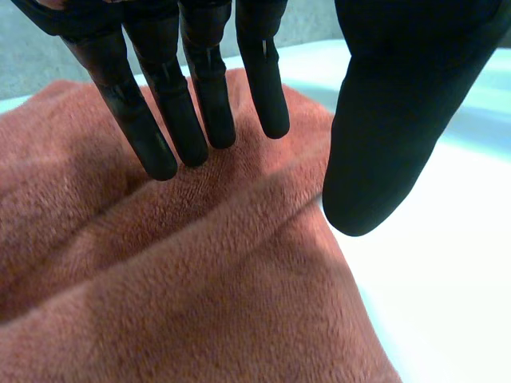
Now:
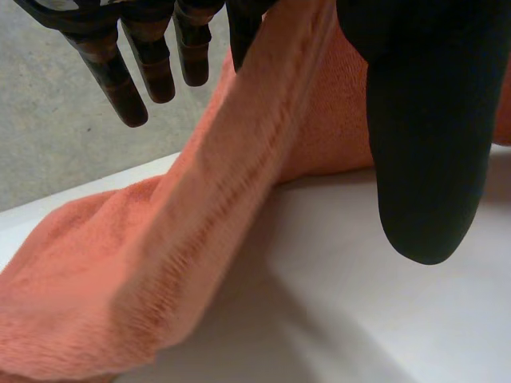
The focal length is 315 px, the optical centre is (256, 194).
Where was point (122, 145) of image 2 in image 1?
out of view
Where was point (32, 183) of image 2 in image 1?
out of view
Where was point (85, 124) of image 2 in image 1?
out of view
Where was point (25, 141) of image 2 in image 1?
out of view
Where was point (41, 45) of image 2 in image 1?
out of view
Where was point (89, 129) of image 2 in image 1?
out of view
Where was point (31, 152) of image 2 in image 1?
out of view
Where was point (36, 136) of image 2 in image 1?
out of view
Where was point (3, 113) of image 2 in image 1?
out of view
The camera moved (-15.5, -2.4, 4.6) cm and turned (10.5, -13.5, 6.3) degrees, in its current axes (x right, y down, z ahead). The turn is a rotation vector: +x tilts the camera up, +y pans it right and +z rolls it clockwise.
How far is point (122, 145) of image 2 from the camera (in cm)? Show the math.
In image 1: out of view, so can't triangulate
Depth ≈ 61.7 cm
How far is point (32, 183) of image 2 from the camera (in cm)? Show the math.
In image 1: out of view, so can't triangulate
Depth ≈ 58.2 cm
